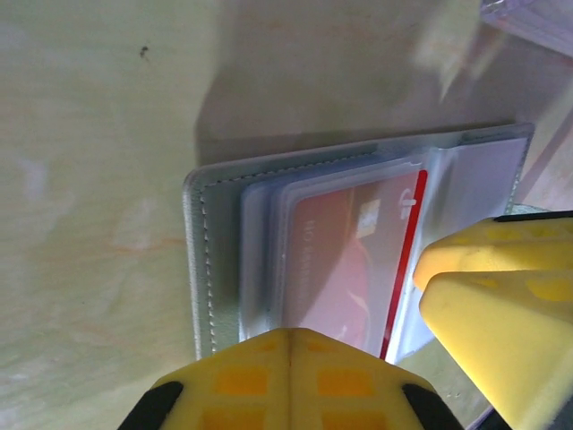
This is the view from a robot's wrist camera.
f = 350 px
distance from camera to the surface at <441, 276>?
Somewhere near 100 millimeters.
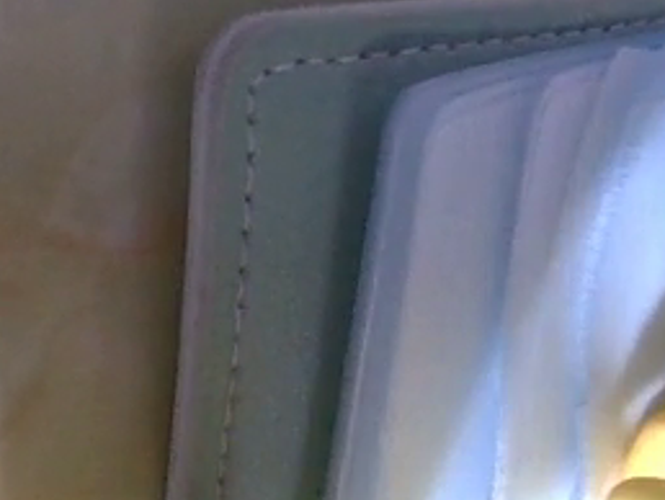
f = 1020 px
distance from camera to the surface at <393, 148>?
Somewhere near 82 millimeters.
